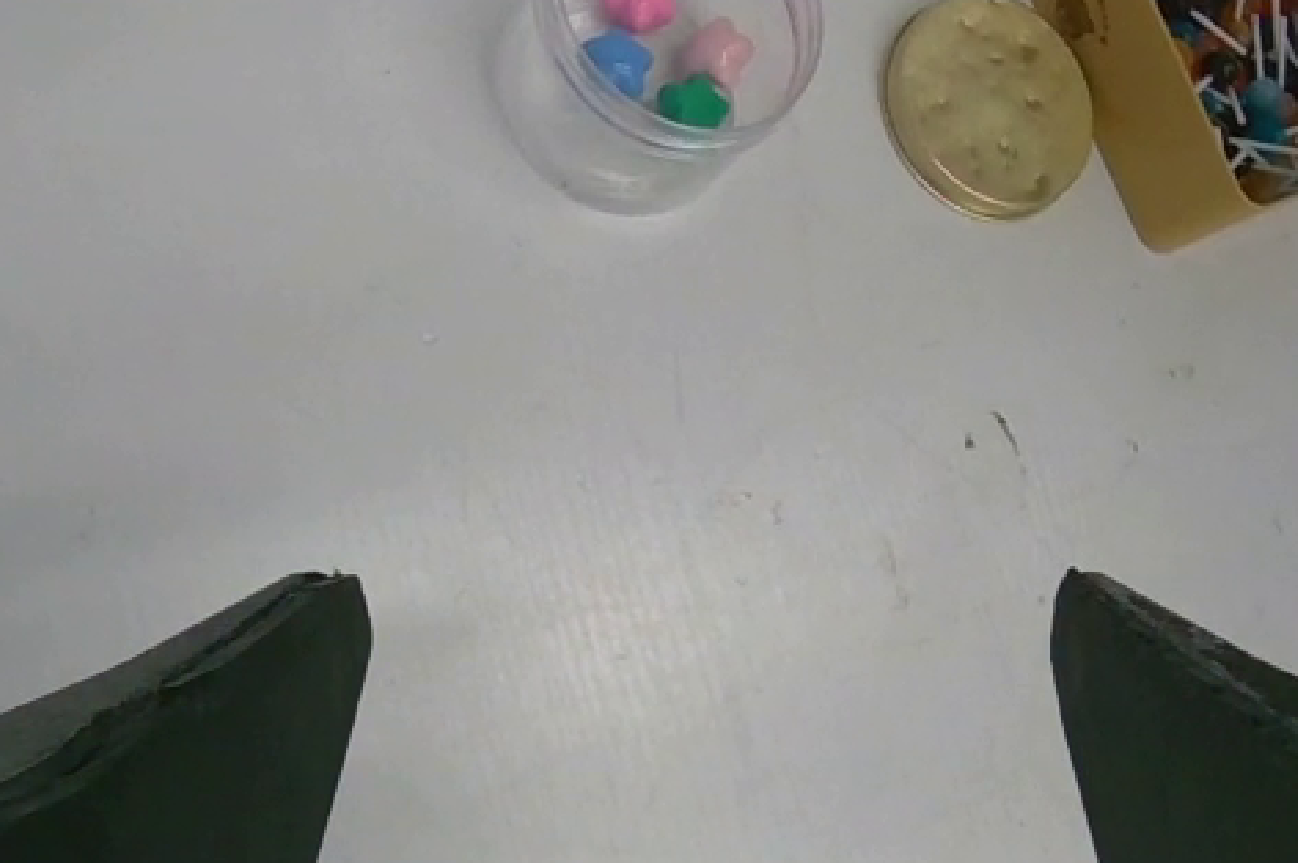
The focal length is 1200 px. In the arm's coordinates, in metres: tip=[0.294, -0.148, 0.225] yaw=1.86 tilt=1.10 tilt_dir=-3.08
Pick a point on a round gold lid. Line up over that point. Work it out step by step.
Round gold lid: at (985, 86)
Spot straight below the gripper: (414, 641)
Error right in the picture ≈ 0.188 m
Error up in the picture ≈ 0.197 m
Picture right, in the arm's axes = (cos(yaw), sin(yaw)) = (cos(1.86), sin(1.86)) = (-0.285, 0.958)
Picture up, in the arm's axes = (-sin(yaw), cos(yaw)) = (-0.958, -0.285)
Move = error right * picture right + error up * picture up = 0.188 * (-0.285, 0.958) + 0.197 * (-0.958, -0.285) = (-0.242, 0.124) m
New position = tip + move = (0.294, -0.148) + (-0.242, 0.124) = (0.052, -0.024) m
Distance to move = sqrt((-0.242)^2 + 0.124^2) = 0.272 m
Lined up to begin with (within 0.02 m)? 0.272 >= 0.02, so no
